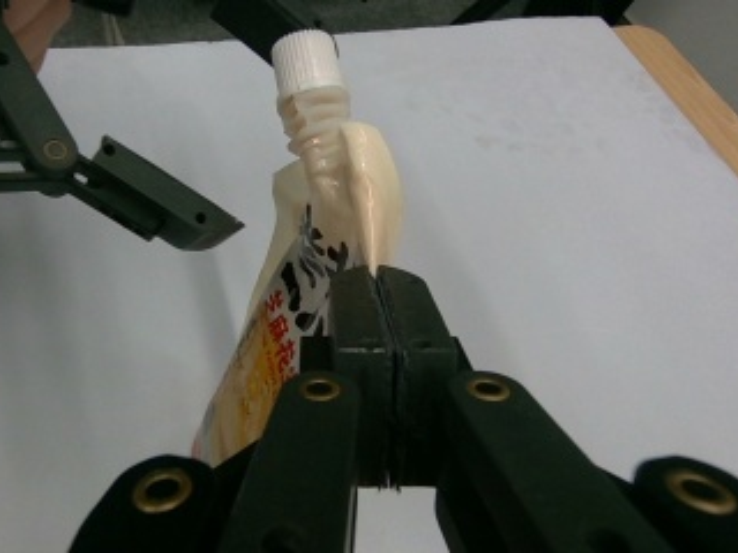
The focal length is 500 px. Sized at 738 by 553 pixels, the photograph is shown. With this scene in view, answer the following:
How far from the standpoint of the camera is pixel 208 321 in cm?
24.3

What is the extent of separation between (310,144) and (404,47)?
0.313 m

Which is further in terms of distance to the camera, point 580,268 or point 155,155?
point 580,268

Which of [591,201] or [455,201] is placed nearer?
[455,201]

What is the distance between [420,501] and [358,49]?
0.306 metres

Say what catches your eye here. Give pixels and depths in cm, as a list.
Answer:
- pouch [303, 286]: 13.4 cm

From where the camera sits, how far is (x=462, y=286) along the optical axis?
0.285 metres

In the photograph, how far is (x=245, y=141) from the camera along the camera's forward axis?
0.305 metres

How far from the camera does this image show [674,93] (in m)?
0.434

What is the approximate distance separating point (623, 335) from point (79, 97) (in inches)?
13.84

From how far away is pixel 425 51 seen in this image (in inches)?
15.10

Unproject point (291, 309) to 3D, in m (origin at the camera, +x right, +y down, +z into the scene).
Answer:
(-0.022, 0.010, 0.143)

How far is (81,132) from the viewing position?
28.1cm

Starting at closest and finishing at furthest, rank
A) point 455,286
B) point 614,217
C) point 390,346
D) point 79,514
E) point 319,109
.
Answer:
point 390,346
point 319,109
point 79,514
point 455,286
point 614,217

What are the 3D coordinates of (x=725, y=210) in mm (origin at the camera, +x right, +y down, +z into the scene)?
(243, -45, 362)

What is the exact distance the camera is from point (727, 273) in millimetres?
333

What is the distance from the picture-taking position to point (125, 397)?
0.712 feet

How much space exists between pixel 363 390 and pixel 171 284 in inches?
7.82
